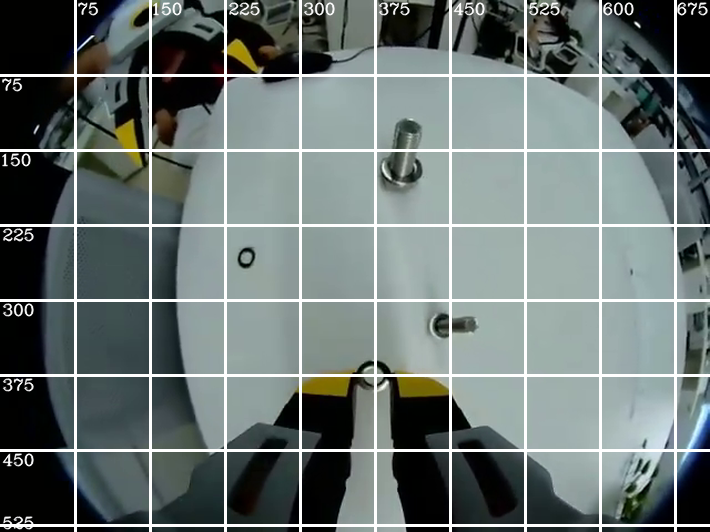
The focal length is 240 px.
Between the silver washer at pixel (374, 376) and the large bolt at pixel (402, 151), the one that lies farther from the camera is the large bolt.
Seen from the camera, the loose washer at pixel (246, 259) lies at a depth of 18.7 centimetres.
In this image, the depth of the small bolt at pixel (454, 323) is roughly 13.1 centimetres.
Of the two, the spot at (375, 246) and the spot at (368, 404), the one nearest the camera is the spot at (368, 404).
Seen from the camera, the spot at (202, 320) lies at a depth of 17.6 centimetres.
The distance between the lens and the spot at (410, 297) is 17.7 centimetres.
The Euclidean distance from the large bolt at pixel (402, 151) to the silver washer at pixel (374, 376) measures 15.4 centimetres.
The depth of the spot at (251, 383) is 16.2 centimetres.
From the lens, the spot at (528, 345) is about 16.3 centimetres away.
